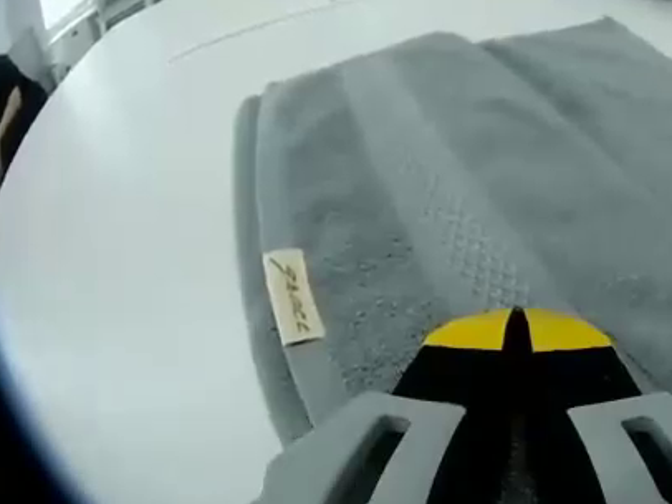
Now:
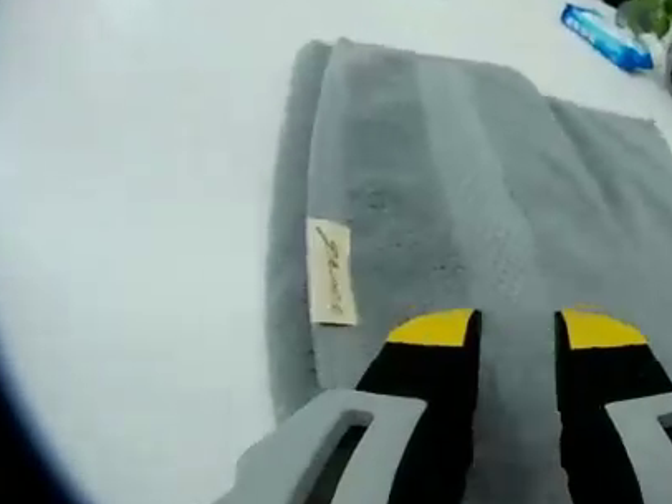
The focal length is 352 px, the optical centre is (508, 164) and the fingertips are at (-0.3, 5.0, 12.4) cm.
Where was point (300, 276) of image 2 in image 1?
[267, 307]
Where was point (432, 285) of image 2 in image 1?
[384, 276]
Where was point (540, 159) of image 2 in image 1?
[485, 107]
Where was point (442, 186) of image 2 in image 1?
[382, 177]
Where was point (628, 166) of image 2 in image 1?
[587, 75]
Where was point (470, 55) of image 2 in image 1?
[398, 39]
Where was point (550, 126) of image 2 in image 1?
[490, 69]
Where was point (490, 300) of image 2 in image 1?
[450, 273]
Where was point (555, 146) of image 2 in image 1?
[500, 87]
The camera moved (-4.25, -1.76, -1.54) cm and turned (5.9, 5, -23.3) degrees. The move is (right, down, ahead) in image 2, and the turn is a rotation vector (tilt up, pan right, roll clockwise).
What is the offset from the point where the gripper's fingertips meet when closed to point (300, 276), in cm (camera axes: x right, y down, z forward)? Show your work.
In image 1: (267, 307)
Lens distortion: too large to triangulate
Depth by eye ≈ 10.7 cm
Right of the camera ≈ -7.5 cm
Down from the camera ≈ 4.1 cm
From the fingertips = (right, down, depth) - fingertips = (-7.5, 4.1, 10.7) - (-0.3, 5.0, 12.4) = (-7.2, -0.9, -1.7) cm
Between the fingers? no
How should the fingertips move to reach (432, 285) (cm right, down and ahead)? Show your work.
In image 1: (384, 276)
Lens distortion: significant, but it mostly cancels in the depth
Corrected for the turn = (384, 276) rotated by (-5.9, -5, 23.3) degrees = (299, 252)
Disparity in x = 299 - 432 = -133 px
Pixels from centre = 299 - 508 = -209 px
Depth = (focal length · move right - pixels from centre · move ahead) / disparity = (352 · (-4.25) - (-209) · (-1.54)) / (-133) = (-1496 - 321.86) / (-133) = -1817.86 / (-133) = 13.7 cm
Right of the camera ≈ -3.1 cm
Down from the camera ≈ 5.0 cm
From the fingertips = (right, down, depth) - fingertips = (-3.1, 5.0, 13.7) - (-0.3, 5.0, 12.4) = (-2.8, 0.0, 1.3) cm
Between the fingers? maybe
